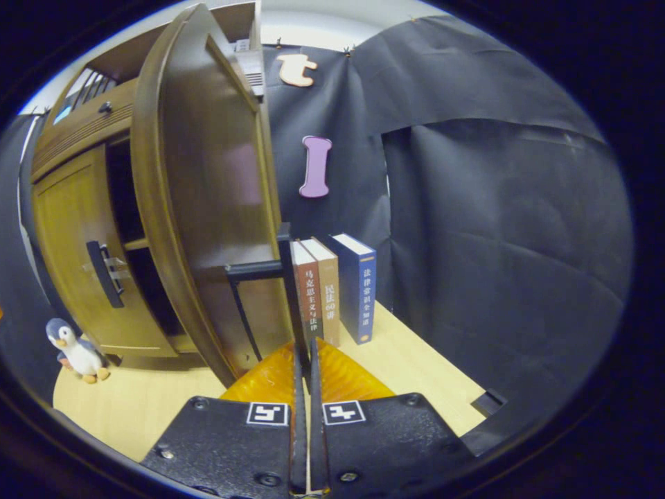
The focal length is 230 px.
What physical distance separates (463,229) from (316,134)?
76.2 centimetres

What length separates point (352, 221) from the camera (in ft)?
3.63

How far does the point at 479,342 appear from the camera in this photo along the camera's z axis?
0.58 metres

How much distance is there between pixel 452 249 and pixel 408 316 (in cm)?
55.2

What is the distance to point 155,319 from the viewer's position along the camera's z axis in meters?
0.32

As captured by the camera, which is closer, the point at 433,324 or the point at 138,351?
the point at 138,351

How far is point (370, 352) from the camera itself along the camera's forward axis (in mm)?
475

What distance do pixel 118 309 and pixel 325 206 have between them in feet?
3.04

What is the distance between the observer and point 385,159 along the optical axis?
1015 mm

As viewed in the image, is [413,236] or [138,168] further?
[413,236]

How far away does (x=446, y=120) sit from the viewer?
534 mm

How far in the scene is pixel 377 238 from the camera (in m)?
1.15

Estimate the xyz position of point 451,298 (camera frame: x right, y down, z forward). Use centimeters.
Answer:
(43.3, 19.2, 70.3)

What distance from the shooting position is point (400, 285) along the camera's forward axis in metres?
1.11

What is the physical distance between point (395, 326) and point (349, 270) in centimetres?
23.7

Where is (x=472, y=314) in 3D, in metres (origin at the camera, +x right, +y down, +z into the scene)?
(0.483, 0.240, 0.614)

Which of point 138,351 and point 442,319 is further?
point 442,319

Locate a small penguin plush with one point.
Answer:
(78, 351)
